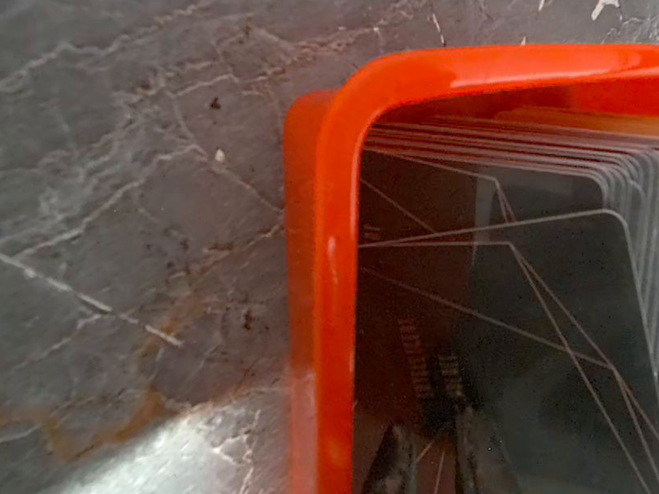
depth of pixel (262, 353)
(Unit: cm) approximately 12 centimeters
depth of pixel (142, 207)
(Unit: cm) approximately 10 centimeters
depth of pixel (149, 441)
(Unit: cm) approximately 11 centimeters
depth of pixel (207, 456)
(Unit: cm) approximately 12 centimeters
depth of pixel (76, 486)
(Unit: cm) approximately 11 centimeters
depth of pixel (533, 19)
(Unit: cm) approximately 12 centimeters
